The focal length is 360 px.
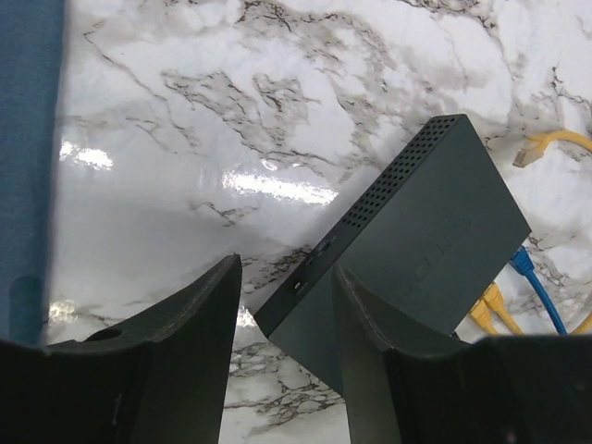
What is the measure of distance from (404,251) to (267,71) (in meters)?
0.116

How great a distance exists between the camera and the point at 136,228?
16.6 centimetres

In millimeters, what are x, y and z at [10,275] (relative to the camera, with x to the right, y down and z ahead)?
(-114, 19, 142)

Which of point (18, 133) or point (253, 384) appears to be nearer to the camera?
point (18, 133)

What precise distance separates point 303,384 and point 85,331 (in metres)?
0.124

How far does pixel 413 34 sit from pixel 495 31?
0.063 m

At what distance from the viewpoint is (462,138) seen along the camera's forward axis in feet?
0.646

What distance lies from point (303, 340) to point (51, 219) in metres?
0.128

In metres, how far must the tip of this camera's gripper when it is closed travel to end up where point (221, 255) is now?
0.048

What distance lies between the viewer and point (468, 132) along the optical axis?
0.198 m

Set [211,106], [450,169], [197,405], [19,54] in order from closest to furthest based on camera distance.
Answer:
[197,405] < [19,54] < [211,106] < [450,169]

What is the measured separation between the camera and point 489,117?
235mm

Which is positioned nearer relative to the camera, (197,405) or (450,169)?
(197,405)

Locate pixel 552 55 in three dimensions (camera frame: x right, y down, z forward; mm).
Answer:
(175, -117, 246)

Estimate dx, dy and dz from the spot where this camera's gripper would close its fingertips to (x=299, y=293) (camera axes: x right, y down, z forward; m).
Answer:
(0.007, 0.015, 0.034)

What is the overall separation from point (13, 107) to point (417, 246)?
192mm

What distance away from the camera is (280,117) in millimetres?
182

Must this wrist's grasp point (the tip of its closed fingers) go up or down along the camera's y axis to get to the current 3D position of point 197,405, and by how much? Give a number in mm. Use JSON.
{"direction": "down", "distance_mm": 25}

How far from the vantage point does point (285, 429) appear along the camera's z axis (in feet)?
0.724

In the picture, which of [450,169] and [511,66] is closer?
[450,169]

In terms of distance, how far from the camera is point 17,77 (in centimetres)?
13.2

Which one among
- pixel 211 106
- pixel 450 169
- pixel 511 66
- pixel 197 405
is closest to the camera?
pixel 197 405

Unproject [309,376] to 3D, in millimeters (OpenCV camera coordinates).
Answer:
(7, 92, 220)

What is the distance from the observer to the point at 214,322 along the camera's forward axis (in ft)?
0.338

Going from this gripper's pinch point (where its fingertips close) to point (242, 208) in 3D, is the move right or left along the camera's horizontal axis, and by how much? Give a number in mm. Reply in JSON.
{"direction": "left", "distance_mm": 22}

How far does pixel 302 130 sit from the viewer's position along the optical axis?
0.188 metres

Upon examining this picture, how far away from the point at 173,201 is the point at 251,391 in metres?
0.117
